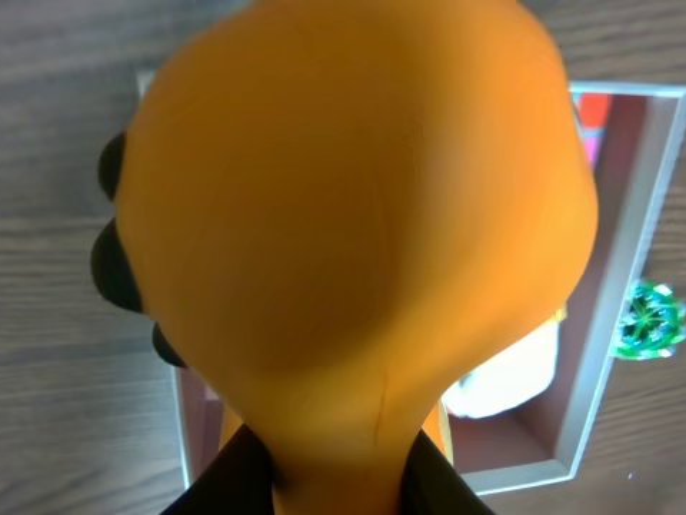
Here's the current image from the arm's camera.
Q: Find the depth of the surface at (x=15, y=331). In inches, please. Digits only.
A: 9.5
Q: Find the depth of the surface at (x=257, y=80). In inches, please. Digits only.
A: 2.2
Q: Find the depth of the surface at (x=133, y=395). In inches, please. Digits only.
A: 10.6
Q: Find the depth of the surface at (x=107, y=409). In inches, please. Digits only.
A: 10.7
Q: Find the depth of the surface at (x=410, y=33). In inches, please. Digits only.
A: 2.2
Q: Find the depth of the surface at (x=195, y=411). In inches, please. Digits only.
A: 8.2
